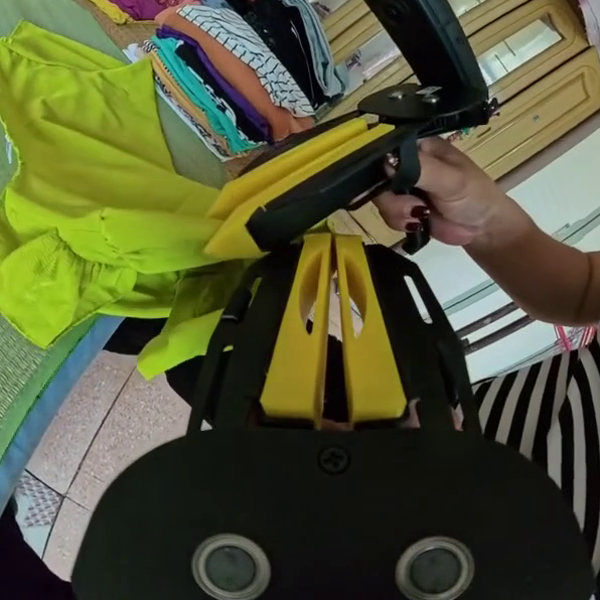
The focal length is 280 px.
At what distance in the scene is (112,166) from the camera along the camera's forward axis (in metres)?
0.377

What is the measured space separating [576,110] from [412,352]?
2109mm

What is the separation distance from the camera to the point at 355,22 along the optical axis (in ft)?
2.995

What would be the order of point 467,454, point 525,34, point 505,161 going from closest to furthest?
1. point 467,454
2. point 525,34
3. point 505,161

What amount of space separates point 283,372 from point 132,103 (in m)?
0.688

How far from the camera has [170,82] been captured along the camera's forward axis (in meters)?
0.513

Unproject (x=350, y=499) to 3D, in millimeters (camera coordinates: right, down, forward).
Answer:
(8, 38, 47)

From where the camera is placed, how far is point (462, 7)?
30.64 inches

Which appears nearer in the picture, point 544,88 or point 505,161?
point 544,88

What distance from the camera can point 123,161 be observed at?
396mm

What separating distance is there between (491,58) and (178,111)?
1657 millimetres

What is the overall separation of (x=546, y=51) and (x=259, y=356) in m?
1.998

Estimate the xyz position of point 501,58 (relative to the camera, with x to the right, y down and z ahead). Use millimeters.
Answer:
(1105, -1299, 923)

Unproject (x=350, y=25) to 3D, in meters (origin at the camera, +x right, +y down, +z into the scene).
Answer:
(0.208, -1.300, 0.929)

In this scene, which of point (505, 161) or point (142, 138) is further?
point (505, 161)

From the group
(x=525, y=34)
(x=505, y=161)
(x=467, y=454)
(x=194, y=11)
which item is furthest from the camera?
(x=505, y=161)

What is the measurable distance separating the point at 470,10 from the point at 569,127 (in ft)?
3.122

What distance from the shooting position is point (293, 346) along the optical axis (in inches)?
3.19

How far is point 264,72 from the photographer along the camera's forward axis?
0.516 metres

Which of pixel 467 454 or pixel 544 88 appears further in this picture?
pixel 544 88

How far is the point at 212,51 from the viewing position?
19.11 inches

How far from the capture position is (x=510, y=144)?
1234mm

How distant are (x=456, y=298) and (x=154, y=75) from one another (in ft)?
8.205
